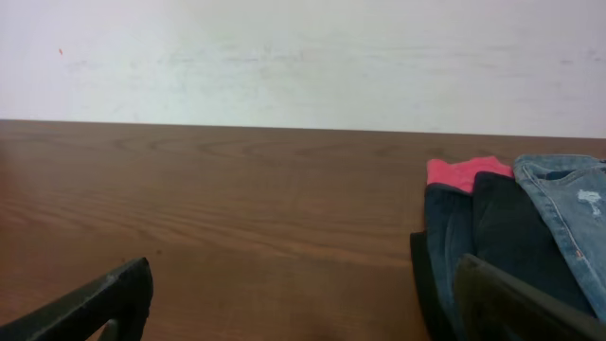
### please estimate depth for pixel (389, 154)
Pixel (389, 154) sits about 51.2 centimeters away.

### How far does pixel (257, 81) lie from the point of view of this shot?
Roughly 60.5 centimeters.

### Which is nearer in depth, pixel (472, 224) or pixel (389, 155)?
Pixel (472, 224) is closer to the camera.

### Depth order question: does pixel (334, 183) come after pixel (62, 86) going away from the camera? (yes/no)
No

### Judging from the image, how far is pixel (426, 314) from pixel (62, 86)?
It's about 87.2 centimeters.

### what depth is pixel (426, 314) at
Roughly 25.8 centimeters.

